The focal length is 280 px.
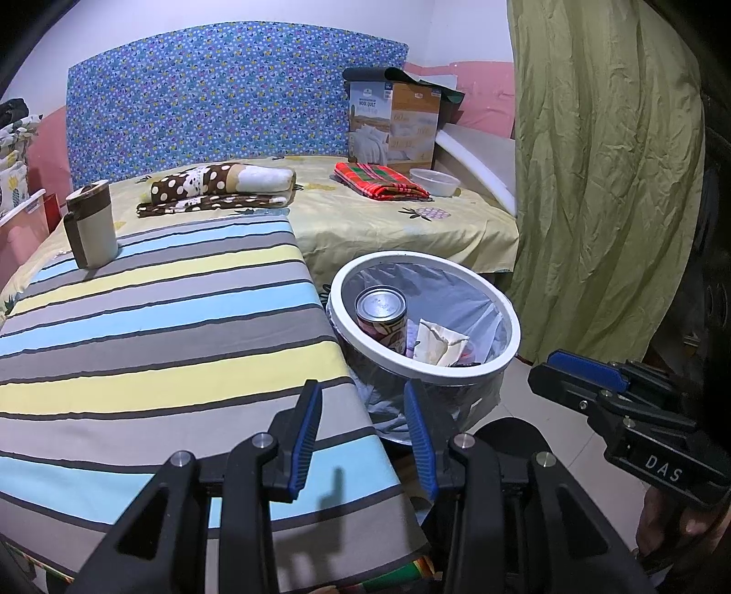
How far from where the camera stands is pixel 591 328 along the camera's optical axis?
2.504ft

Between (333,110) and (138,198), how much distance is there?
42.98 inches

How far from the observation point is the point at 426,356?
0.322 meters

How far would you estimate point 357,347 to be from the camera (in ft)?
0.888

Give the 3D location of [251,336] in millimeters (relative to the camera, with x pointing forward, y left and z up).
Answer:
(259, 107, -21)

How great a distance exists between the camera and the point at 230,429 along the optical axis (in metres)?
0.183

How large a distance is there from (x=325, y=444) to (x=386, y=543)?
0.084 metres

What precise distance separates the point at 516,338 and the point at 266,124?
1.497 m

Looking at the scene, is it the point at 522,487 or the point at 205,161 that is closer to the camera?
the point at 522,487

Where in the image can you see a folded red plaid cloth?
(379, 180)

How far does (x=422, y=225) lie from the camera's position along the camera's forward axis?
30.33 inches

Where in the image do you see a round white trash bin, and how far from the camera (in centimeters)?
(511, 338), 29.8 centimeters

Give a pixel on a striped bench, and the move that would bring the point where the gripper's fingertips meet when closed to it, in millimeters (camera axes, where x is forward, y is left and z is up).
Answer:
(160, 328), offset (116, 214, 20)

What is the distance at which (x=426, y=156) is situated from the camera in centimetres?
124.6

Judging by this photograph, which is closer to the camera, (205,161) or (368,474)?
(368,474)

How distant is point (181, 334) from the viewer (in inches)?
9.69

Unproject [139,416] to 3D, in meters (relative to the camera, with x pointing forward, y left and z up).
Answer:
(0.167, 0.183, -0.084)

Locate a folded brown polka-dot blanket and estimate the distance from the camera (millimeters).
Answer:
(224, 186), 694 millimeters

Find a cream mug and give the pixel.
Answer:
[92, 225]

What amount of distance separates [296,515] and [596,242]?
97.1 cm

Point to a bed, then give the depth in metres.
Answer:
(366, 224), 0.711 metres

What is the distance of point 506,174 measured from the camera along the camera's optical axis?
949 mm

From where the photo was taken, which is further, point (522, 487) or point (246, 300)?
point (246, 300)
